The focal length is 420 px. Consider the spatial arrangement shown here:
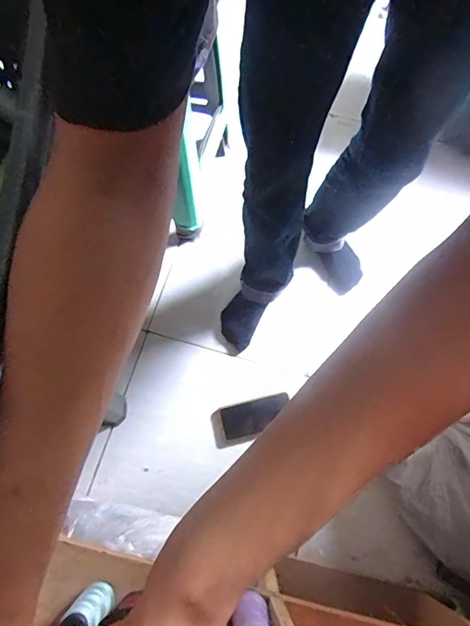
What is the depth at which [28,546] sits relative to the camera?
20.8 centimetres

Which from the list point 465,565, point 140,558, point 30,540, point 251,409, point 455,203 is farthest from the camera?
point 455,203

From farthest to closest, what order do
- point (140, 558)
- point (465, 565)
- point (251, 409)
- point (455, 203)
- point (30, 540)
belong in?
point (455, 203)
point (251, 409)
point (465, 565)
point (140, 558)
point (30, 540)

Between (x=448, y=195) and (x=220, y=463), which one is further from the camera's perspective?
(x=448, y=195)

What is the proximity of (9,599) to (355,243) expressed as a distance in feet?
3.963

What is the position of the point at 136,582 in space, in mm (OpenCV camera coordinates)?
(-127, 349, 541)

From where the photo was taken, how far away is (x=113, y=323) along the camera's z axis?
0.251 metres

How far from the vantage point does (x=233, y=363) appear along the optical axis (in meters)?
1.005

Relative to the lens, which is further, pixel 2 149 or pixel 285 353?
pixel 285 353

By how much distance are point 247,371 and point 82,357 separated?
30.82 inches

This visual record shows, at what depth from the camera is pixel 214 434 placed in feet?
3.104

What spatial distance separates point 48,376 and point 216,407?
29.85 inches

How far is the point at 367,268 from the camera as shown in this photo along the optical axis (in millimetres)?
1244

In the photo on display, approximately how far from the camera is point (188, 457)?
91.1cm

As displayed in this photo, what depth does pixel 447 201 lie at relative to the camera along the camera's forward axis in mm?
1216

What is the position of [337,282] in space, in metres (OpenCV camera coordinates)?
(0.256, -0.076, 1.044)

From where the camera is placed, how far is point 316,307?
3.546ft

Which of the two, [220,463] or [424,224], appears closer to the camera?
[220,463]

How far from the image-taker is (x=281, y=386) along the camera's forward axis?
1003 millimetres

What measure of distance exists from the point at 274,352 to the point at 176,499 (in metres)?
0.398

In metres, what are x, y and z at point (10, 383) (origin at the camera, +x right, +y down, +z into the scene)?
(-0.121, 0.038, 0.225)

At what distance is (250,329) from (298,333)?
125mm

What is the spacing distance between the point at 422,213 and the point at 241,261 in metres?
0.593
